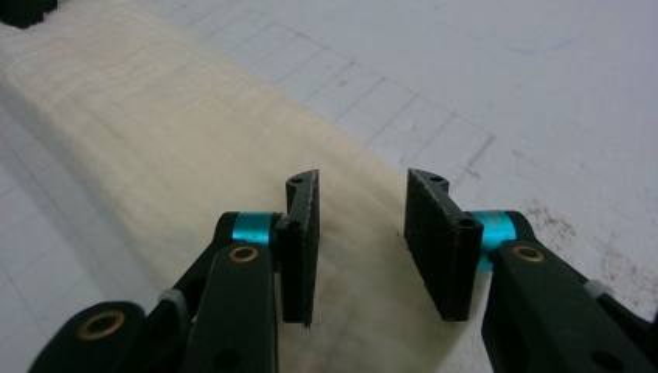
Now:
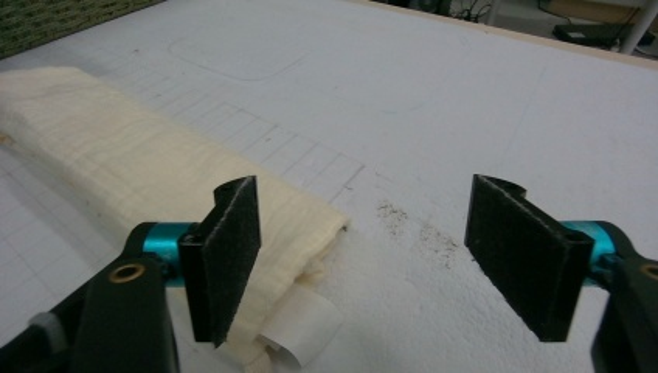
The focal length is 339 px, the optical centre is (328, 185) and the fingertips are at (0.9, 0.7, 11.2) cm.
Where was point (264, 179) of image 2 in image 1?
[342, 147]
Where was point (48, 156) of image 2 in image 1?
[19, 94]
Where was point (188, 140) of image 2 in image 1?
[229, 79]
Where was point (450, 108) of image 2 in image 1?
[618, 49]
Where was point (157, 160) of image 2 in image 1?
[184, 112]
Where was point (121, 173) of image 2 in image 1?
[127, 132]
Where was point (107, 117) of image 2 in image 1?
[112, 36]
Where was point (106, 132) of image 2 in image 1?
[105, 60]
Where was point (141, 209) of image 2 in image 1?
[162, 204]
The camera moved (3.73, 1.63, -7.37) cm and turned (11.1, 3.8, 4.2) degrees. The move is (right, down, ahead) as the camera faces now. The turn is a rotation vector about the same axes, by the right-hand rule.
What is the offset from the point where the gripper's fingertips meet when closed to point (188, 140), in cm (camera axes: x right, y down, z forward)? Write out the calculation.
Same point in image 1: (229, 79)
Lens distortion: small
With the camera's turn undone = (229, 79) rotated by (-11.1, -3.8, -4.2) degrees = (203, 154)
Parallax in x = 203 − 188 = 15 px
Pixels from centre = 203 − 328 = -125 px
Depth = (focal length × move right − pixels from centre × move ahead) / parallax = (339 × 3.73 − (-125) × (-7.37)) / 15 = (1264.47 − 921.25) / 15 = 343.22 / 15 = 22.9 cm
Right of the camera = (x − centre x) × depth / focal length = (188 − 328) × 22.9 / 339 = -9.5 cm
Down from the camera = (y − centre y) × depth / focal length = (140 − 185) × 22.9 / 339 = -3.0 cm
From the fingertips = (right, down, depth) − fingertips = (-9.5, -3.0, 22.9) − (0.9, 0.7, 11.2) = (-10.4, -3.7, 11.7) cm
Would closing now pinch that exact spot? no
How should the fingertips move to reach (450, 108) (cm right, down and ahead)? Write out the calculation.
Same point in image 1: (618, 49)
Lens distortion: small
With the camera's turn undone = (618, 49) rotated by (-11.1, -3.8, -4.2) degrees = (559, 108)
Parallax in x = 559 − 450 = 109 px
Pixels from centre = 559 − 328 = 231 px
Depth = (focal length × move right − pixels from centre × move ahead) / parallax = (339 × 3.73 − 231 × (-7.37)) / 109 = (1264.47 − (-1702.47)) / 109 = 2966.94 / 109 = 27.2 cm
Right of the camera ≈ 9.9 cm
Down from the camera ≈ -6.3 cm
From the fingertips = (right, down, depth) − fingertips = (9.9, -6.3, 27.2) − (0.9, 0.7, 11.2) = (9.0, -7.0, 16.0) cm
Would closing now pinch that exact spot? no
